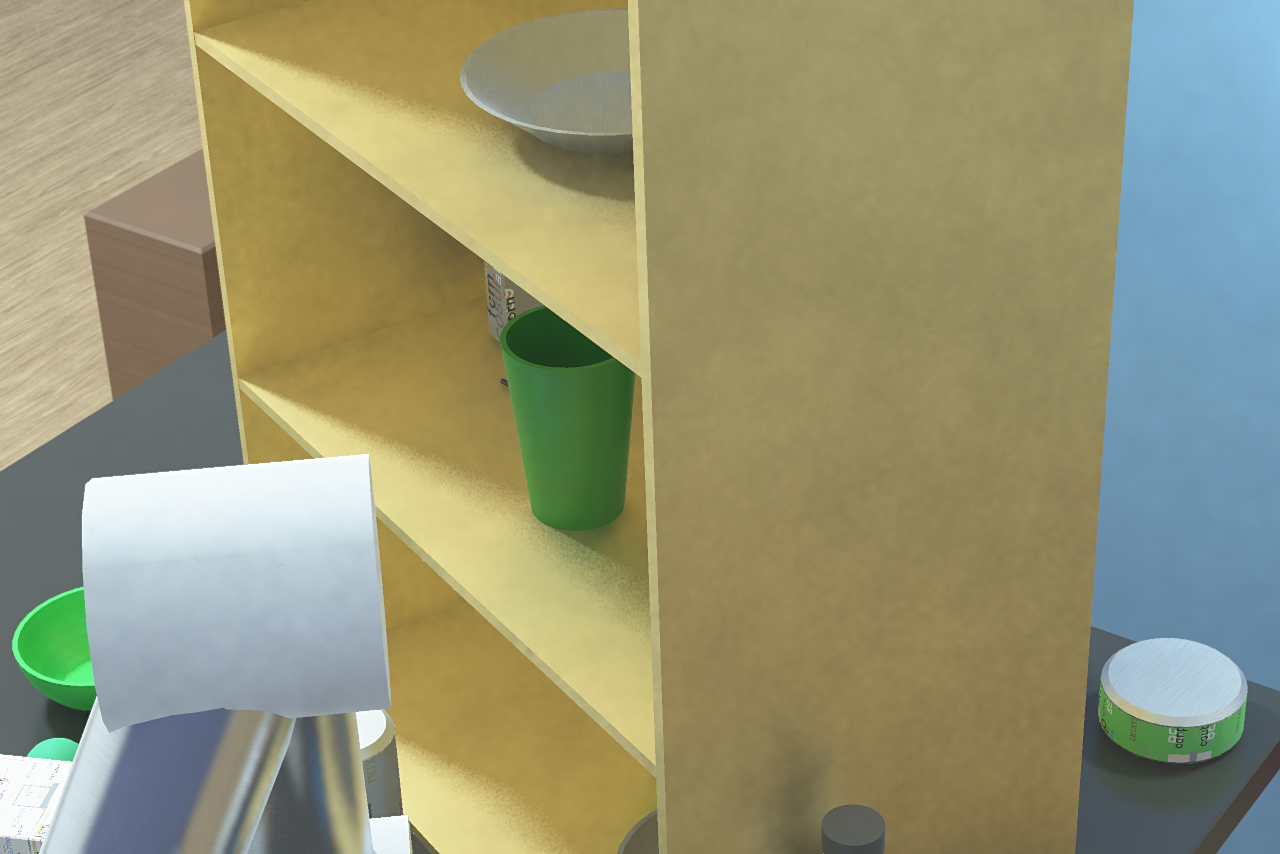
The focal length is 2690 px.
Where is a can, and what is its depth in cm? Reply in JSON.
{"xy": [1172, 701], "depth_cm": 156.4}
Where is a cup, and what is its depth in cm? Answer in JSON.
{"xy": [568, 420], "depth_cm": 135.6}
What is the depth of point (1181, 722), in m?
1.550
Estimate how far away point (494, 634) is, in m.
1.688
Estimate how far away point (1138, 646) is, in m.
1.610
